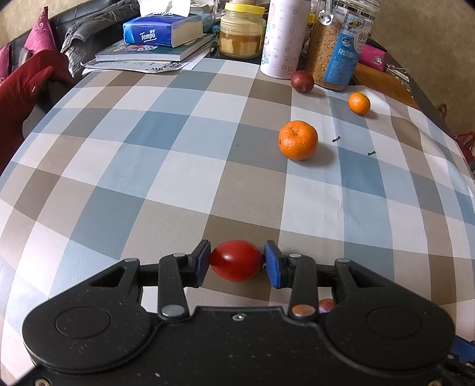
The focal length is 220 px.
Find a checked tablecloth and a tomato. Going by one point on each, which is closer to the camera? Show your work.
Checked tablecloth: pixel (166, 166), depth ≈ 21.7 cm
Tomato: pixel (235, 260), depth ≈ 13.8 cm
Compare the depths: 13.8 < 21.7
Closer to the camera: tomato
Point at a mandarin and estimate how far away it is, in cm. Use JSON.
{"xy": [298, 140], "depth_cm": 21.1}
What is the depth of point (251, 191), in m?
0.208
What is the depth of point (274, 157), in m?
0.235
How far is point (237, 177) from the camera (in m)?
0.216
